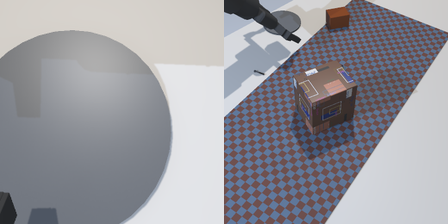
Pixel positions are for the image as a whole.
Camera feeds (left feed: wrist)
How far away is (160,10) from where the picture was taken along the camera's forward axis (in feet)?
0.49

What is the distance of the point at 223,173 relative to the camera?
135 mm

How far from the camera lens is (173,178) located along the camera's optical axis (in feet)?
0.45

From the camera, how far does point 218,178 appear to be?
13.5 centimetres

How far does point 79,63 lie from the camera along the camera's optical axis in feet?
0.48

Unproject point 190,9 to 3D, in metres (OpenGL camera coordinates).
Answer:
(0.038, 0.049, -0.147)

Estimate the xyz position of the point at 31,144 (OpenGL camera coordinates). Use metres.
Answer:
(-0.036, -0.014, -0.145)

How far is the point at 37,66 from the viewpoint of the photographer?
0.15 m

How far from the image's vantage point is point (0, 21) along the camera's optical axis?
6.31 inches

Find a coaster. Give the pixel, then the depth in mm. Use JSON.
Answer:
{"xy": [69, 133], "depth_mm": 144}

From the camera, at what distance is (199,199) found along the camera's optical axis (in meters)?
0.14
